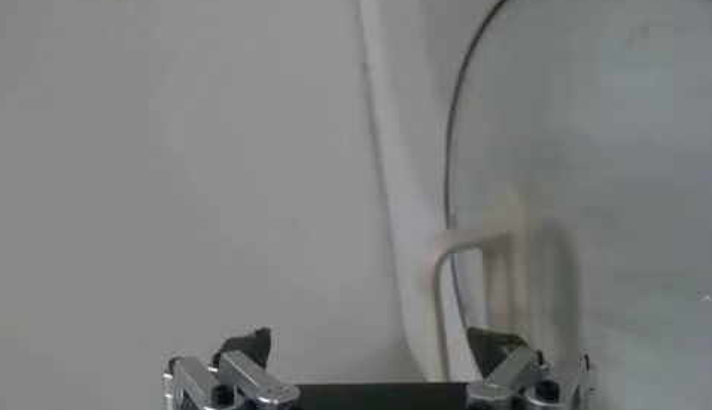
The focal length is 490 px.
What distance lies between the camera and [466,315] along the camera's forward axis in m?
0.376

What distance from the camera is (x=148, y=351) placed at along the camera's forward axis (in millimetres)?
566

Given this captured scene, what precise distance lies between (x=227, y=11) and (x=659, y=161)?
47.7cm

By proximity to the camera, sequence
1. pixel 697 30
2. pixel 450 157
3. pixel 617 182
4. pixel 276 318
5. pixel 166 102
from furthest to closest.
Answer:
pixel 276 318 → pixel 166 102 → pixel 450 157 → pixel 617 182 → pixel 697 30

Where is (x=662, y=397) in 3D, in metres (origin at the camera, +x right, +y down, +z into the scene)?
(0.116, 0.073, 0.184)

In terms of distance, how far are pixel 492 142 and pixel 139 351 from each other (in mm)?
484

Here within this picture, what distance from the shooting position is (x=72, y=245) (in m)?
0.535

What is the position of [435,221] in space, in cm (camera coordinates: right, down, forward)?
(6.6, 1.4, 41.3)

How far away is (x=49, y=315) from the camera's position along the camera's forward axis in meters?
0.541

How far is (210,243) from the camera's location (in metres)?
0.562

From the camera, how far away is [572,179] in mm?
217

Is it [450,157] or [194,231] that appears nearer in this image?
[450,157]

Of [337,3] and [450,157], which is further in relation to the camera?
[337,3]

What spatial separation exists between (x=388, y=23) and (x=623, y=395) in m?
0.354

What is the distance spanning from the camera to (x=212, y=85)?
53.9 centimetres

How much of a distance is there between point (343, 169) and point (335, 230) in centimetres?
7.3

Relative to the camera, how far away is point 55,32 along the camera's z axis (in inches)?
19.82
